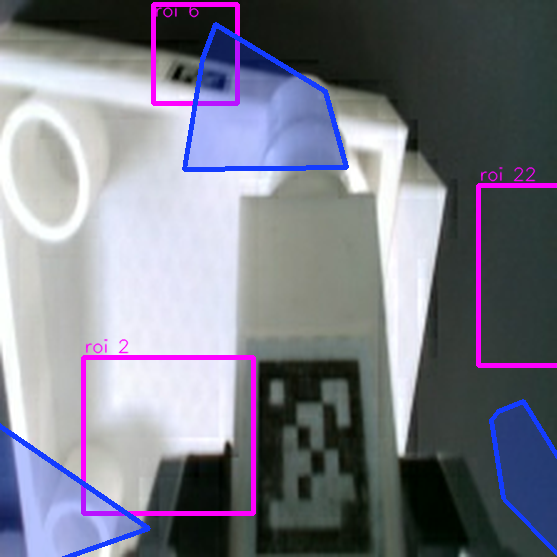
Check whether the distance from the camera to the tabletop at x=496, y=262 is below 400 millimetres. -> yep
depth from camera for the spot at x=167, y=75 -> Approximately 147 millimetres.
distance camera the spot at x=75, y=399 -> About 203 millimetres from the camera.
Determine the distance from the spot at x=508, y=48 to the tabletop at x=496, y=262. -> The distance is about 60 millimetres.
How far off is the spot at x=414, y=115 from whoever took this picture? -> 179 millimetres from the camera.
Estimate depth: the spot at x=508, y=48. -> 173 millimetres from the camera.
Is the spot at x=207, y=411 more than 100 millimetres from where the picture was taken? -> yep
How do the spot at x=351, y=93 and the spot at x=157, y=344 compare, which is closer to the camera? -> The spot at x=351, y=93 is closer to the camera.
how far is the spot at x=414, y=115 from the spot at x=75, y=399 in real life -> Approximately 184 millimetres.
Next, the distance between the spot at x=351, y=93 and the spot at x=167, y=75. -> They're about 77 millimetres apart.
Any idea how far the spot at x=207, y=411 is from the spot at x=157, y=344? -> Straight line: 34 millimetres.
